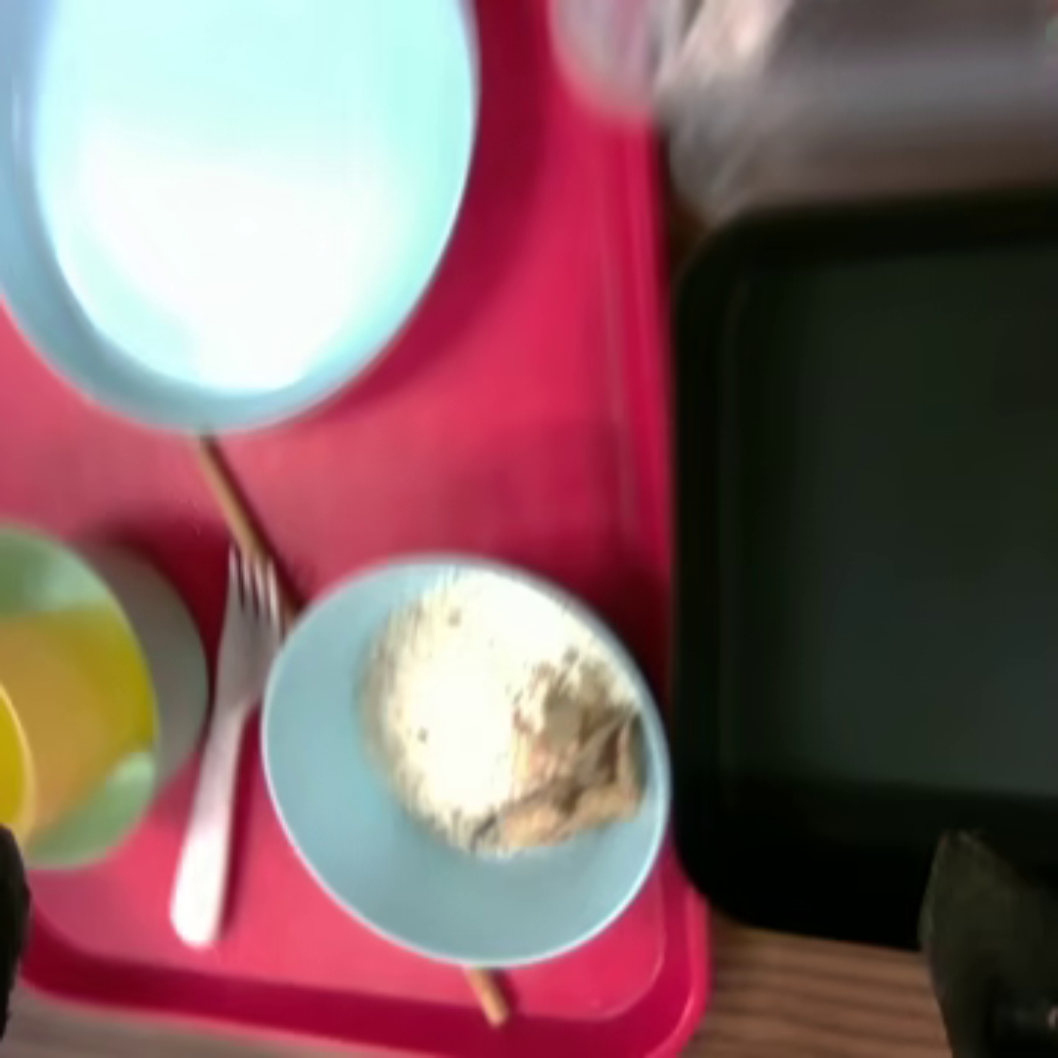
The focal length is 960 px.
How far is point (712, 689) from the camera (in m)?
0.280
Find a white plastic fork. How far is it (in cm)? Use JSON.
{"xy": [257, 618], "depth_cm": 32.9}
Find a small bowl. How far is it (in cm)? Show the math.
Pixel: (471, 909)
Edges: (465, 559), (465, 965)
Span in pixels = 965 - 559 = 406 px
Actual span ≈ 12.2 cm
Depth = focal length × actual span / span in pixels = 960 × 12.2 / 406 = 28.8 cm
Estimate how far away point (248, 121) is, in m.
0.302
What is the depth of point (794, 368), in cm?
26.3
